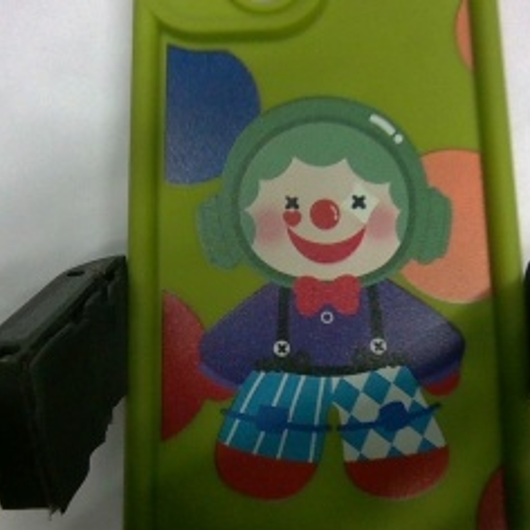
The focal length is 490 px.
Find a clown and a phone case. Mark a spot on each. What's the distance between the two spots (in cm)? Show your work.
Clown: pixel (329, 351), depth ≈ 8.4 cm
Phone case: pixel (329, 418), depth ≈ 8.3 cm
Difference across the image ≈ 1.1 cm
Depth difference = 8.4 - 8.3 = 0.1 cm
Distance = √(difference across the image² + depth difference²) = √(1.1² + 0.1²) = 1.1 cm
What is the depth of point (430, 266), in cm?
8.5
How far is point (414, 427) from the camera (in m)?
0.08
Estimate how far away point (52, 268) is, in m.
0.11
